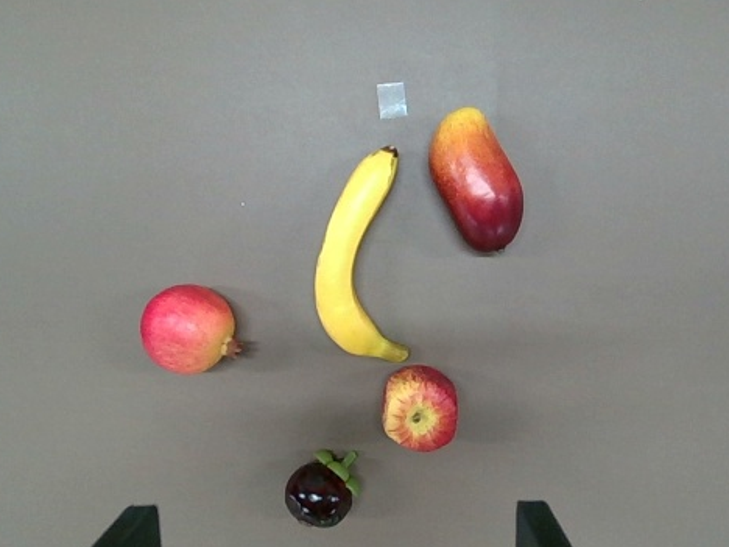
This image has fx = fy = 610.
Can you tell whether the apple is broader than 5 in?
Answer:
No
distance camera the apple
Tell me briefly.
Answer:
The camera is separated from the apple by 20 in.
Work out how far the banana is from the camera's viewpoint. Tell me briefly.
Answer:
The banana appears at a camera distance of 20 in.
